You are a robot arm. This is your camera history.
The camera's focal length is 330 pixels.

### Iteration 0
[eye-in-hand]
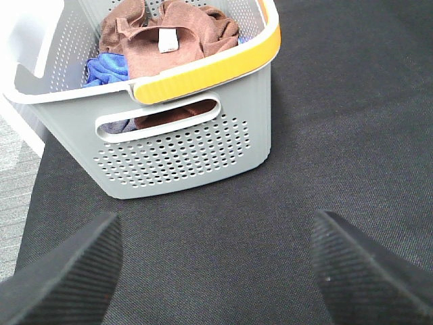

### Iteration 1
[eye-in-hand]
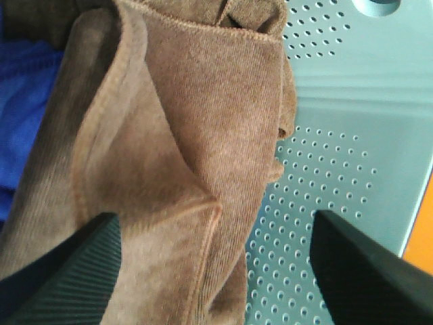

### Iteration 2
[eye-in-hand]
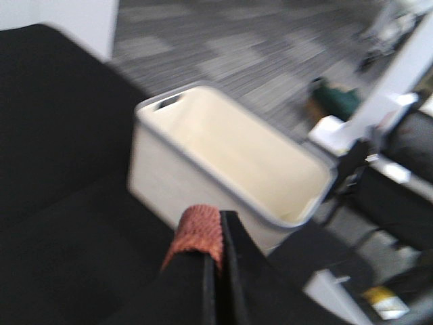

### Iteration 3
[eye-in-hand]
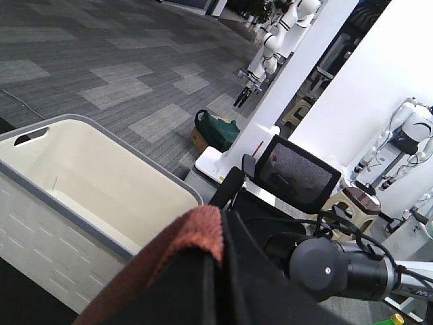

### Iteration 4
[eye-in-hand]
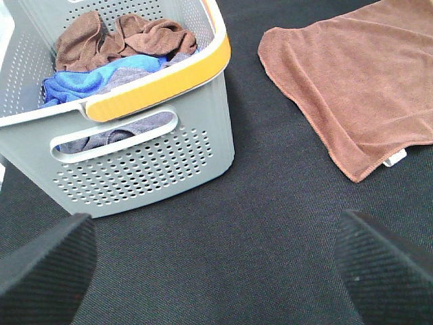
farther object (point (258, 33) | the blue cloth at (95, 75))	Point (258, 33).
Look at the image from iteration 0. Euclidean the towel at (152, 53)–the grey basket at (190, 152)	18.7 cm.
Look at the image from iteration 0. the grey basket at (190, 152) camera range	37.7 cm.
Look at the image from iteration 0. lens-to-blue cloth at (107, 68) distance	49.0 cm.
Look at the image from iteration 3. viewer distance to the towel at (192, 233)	9.5 cm.
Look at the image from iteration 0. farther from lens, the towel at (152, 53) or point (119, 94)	The towel at (152, 53).
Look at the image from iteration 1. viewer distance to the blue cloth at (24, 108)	15.0 cm.
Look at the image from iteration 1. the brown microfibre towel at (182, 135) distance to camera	21.7 cm.
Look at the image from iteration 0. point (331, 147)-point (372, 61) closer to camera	Point (331, 147).
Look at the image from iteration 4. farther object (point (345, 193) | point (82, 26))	Point (82, 26).
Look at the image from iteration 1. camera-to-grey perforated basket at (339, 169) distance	24.6 cm.
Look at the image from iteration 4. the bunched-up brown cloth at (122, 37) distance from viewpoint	57.2 cm.
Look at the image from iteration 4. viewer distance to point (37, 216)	45.2 cm.
